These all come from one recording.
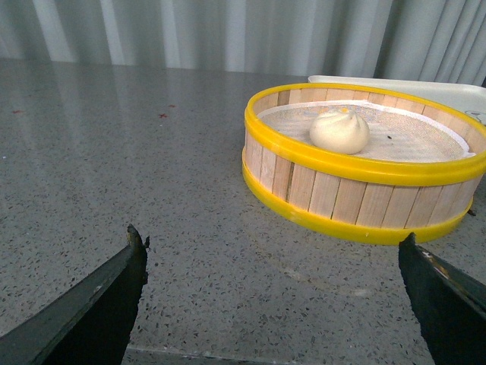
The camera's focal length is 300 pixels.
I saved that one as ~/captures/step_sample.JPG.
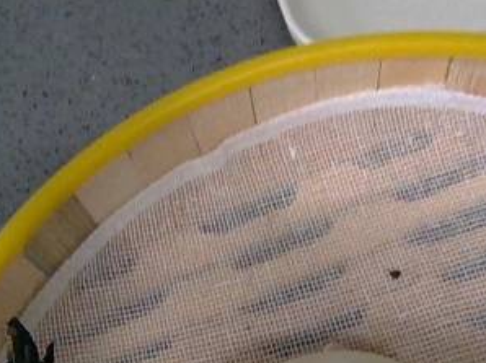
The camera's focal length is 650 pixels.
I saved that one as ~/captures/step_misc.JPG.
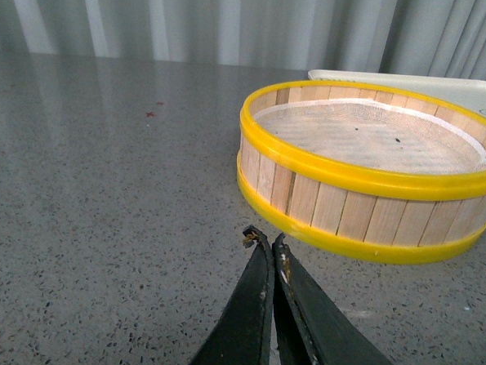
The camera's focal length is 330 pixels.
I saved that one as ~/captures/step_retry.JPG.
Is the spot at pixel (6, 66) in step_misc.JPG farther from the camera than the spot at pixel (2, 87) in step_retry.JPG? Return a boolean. False
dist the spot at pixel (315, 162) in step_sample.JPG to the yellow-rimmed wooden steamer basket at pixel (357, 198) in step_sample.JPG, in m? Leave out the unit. 0.038
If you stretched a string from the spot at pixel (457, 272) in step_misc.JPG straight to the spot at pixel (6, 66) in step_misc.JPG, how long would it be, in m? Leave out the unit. 0.193
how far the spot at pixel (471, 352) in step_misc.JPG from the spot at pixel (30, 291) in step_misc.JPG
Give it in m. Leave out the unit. 0.109
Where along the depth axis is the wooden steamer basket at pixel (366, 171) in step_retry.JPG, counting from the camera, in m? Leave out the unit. 0.192
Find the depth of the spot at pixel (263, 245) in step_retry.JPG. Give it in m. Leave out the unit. 0.093
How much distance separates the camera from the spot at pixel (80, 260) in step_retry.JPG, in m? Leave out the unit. 0.204
